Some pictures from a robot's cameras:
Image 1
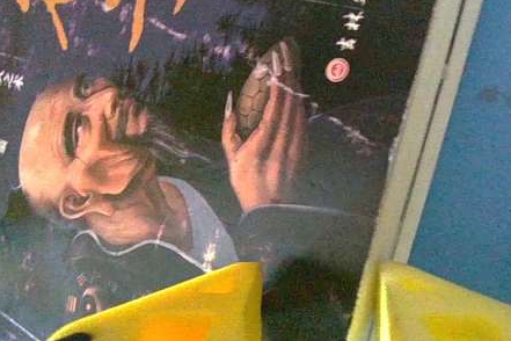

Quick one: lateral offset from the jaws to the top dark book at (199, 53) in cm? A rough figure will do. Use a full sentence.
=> The side-to-side move that centers the gripper on the top dark book at (199, 53) is 3cm left.
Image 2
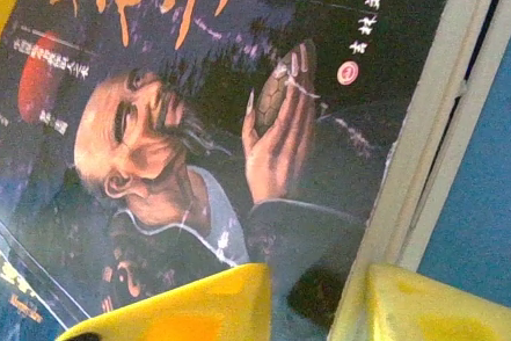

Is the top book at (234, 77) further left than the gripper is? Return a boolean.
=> true
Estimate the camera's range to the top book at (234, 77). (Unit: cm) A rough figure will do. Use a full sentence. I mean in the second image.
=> The z-distance from the camera to the top book at (234, 77) is 12cm.
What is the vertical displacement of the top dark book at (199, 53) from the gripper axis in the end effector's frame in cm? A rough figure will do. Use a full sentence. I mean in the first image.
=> In the wrist view, the vertical jog that puts the tool tip in line with the top dark book at (199, 53) is 4cm up.
